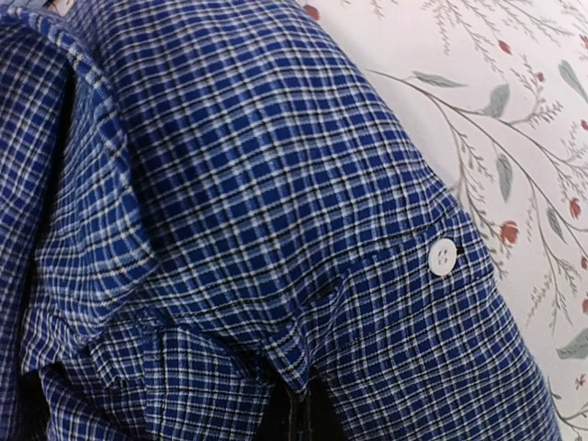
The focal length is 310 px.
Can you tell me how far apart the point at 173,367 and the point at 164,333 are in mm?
11

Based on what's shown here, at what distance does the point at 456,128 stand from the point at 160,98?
123 millimetres

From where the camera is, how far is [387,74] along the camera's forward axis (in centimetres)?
12.9

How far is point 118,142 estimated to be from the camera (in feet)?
0.24

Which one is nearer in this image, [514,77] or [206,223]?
[206,223]

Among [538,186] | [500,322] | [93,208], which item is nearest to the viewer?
[93,208]

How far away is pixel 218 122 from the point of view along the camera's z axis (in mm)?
89

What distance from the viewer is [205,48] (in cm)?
9.4

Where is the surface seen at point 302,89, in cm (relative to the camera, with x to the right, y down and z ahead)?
(0.2, -4.2, 9.5)

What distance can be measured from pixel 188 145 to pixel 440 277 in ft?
0.30

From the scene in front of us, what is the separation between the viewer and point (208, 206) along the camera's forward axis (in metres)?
0.09

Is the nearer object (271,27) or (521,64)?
(271,27)

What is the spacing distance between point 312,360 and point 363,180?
0.192ft

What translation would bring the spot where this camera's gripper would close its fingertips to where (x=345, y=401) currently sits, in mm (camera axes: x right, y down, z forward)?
(16, 10, 1)

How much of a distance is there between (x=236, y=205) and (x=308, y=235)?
22mm

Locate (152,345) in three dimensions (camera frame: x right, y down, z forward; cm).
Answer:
(-4.6, 4.1, 8.8)

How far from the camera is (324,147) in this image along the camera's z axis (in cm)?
9.4

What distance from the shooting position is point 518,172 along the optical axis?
0.409 ft

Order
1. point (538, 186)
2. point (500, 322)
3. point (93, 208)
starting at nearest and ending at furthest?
point (93, 208) → point (500, 322) → point (538, 186)

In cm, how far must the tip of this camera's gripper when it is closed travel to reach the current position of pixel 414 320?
4.3

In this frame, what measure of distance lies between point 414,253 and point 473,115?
81mm

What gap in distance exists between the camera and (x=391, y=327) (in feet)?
0.31

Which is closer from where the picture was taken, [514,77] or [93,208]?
[93,208]

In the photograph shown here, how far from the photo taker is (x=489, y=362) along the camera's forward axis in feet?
0.31

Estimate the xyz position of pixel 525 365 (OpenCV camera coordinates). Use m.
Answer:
(0.095, 0.060, 0.096)

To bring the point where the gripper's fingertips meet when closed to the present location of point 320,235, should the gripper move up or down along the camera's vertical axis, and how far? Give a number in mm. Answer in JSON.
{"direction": "up", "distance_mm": 47}

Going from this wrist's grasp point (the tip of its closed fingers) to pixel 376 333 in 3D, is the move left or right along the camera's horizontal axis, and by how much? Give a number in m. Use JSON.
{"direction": "right", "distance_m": 0.025}
